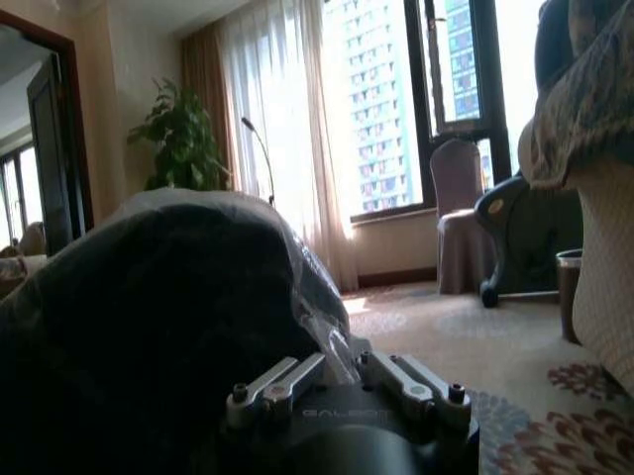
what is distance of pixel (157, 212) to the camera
0.22m
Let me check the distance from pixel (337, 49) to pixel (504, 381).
2.84m
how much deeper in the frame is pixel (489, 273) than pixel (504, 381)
1.11m
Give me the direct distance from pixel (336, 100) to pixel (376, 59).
0.47m
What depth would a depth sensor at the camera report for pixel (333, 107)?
3.12m
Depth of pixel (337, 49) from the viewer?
3.20m
